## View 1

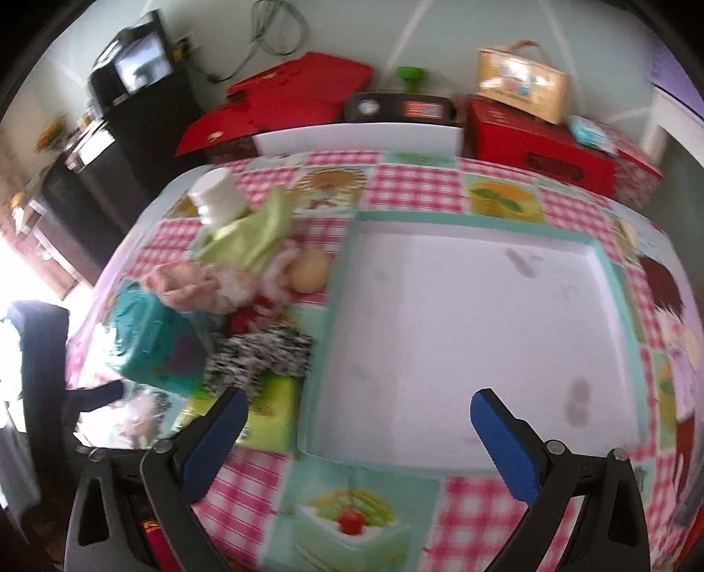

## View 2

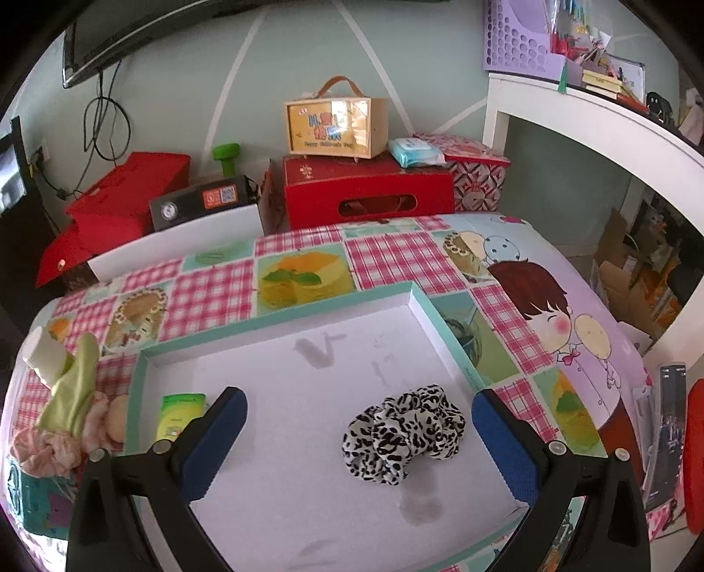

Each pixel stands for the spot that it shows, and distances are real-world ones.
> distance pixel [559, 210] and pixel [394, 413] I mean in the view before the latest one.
34.2 centimeters.
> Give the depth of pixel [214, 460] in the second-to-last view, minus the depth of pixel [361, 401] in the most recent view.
-13.4 centimeters.
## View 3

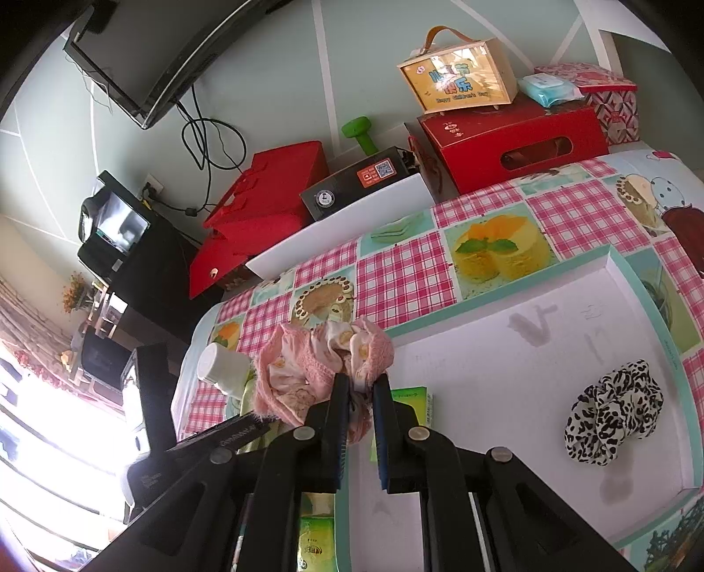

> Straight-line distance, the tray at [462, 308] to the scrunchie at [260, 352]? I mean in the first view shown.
16.9 centimeters.
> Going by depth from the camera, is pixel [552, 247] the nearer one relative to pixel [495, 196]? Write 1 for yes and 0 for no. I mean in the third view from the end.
1
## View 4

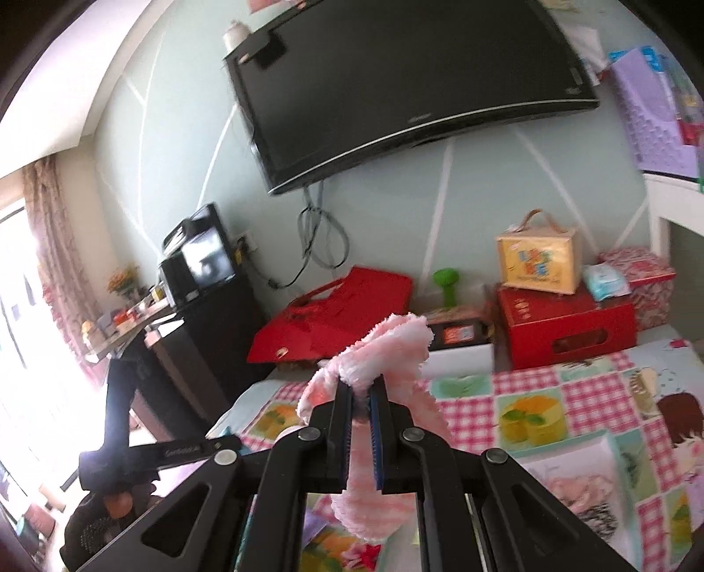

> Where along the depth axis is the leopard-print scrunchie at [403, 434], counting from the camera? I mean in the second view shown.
14.8 centimeters.
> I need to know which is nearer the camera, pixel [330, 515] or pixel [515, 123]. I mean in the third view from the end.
Pixel [330, 515].
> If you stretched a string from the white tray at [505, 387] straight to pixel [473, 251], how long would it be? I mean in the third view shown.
15.6 centimeters.
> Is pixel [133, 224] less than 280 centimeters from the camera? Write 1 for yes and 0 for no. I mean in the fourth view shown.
1
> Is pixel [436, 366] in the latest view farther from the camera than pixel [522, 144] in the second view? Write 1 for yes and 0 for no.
0
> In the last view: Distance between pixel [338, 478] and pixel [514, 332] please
52.5 centimeters.
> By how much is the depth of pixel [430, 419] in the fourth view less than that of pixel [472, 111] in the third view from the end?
42.7 centimeters.
